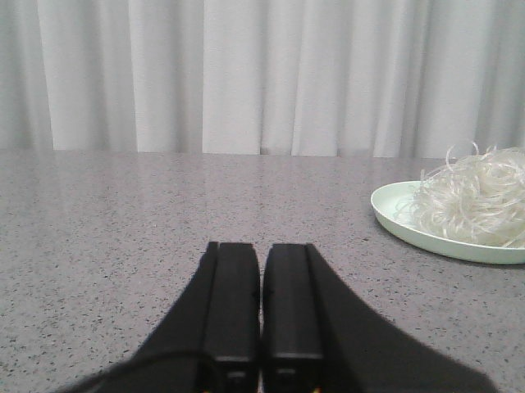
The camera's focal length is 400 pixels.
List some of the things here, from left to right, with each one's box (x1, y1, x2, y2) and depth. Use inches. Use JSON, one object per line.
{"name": "white curtain", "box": [0, 0, 525, 157], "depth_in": 27.4}
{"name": "light green plate", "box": [371, 181, 525, 264], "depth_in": 18.4}
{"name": "white shredded paper", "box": [408, 147, 525, 248], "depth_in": 14.5}

